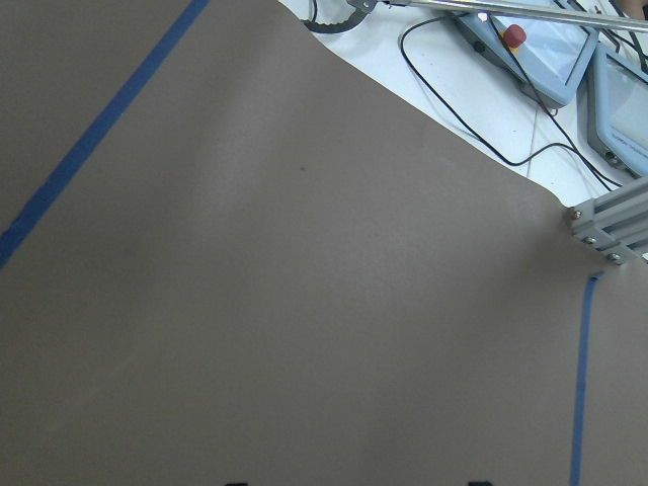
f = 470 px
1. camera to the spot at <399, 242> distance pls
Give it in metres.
0.346
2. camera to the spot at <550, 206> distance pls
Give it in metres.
0.435
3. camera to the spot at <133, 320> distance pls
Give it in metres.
0.249
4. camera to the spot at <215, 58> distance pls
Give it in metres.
0.331
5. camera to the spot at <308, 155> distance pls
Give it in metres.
0.338
